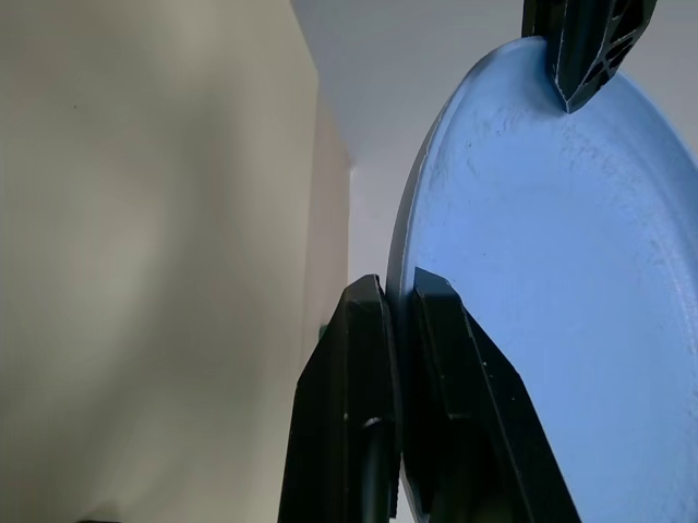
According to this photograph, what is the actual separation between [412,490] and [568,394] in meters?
0.087

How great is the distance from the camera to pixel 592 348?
14.7 cm

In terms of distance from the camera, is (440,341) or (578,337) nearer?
(440,341)

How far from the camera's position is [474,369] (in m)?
0.066

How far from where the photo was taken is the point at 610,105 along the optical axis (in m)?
0.165

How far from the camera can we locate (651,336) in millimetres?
169

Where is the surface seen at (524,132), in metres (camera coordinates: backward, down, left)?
(-0.140, -0.042, -0.059)

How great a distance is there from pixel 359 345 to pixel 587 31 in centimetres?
12.7

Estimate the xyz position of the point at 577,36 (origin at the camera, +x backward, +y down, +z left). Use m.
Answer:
(-0.131, -0.069, -0.072)

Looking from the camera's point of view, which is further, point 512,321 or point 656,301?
point 656,301

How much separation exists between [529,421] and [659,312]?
0.154 meters

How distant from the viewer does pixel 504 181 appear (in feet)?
0.443

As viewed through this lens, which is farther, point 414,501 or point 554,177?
point 554,177

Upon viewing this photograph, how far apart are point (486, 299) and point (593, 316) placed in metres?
0.056

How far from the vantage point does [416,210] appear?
8.5cm

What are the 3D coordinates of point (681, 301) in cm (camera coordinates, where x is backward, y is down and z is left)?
(-18.7, 1.8, -14.8)

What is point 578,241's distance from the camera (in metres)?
0.155

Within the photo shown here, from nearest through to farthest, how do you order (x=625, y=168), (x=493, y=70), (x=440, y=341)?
(x=440, y=341), (x=493, y=70), (x=625, y=168)

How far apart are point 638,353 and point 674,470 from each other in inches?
1.61

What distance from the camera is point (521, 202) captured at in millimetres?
139

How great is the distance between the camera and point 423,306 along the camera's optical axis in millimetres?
75

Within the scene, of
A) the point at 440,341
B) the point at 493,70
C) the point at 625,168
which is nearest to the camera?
the point at 440,341

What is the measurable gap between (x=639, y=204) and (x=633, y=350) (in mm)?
62
